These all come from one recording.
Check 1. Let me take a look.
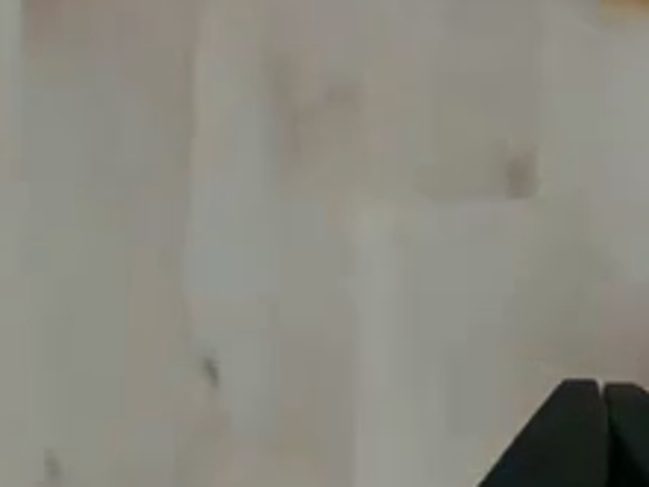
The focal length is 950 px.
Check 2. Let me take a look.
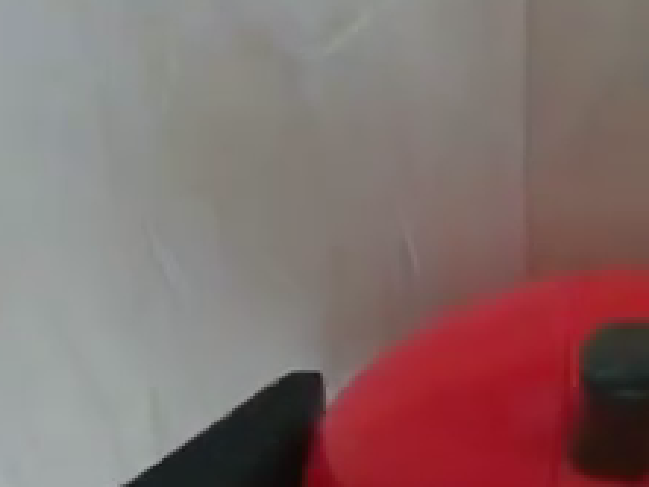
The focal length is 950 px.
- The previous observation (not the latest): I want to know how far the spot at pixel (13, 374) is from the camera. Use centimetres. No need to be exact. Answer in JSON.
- {"estimate_cm": 27}
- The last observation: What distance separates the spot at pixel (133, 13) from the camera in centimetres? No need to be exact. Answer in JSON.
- {"estimate_cm": 10}
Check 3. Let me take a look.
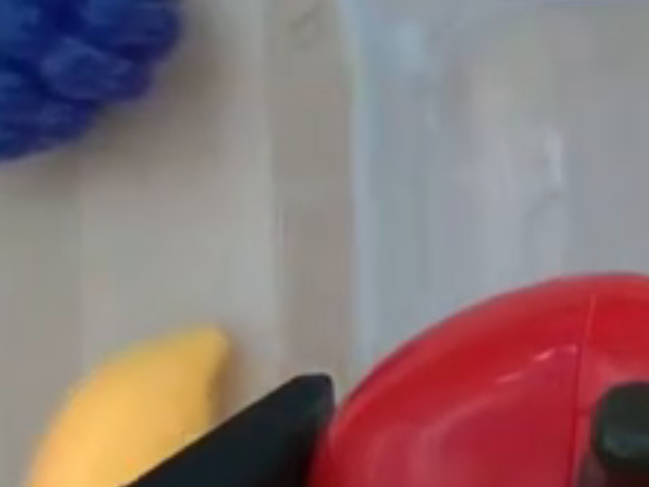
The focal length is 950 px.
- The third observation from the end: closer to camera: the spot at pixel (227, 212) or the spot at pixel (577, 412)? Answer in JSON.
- {"estimate": "spot at pixel (577, 412)"}
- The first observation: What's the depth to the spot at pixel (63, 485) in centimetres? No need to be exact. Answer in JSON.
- {"estimate_cm": 27}
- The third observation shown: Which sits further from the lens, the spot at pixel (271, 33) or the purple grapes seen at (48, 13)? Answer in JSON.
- {"estimate": "spot at pixel (271, 33)"}
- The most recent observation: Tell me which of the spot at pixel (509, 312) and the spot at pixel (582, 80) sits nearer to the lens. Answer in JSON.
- {"estimate": "spot at pixel (509, 312)"}
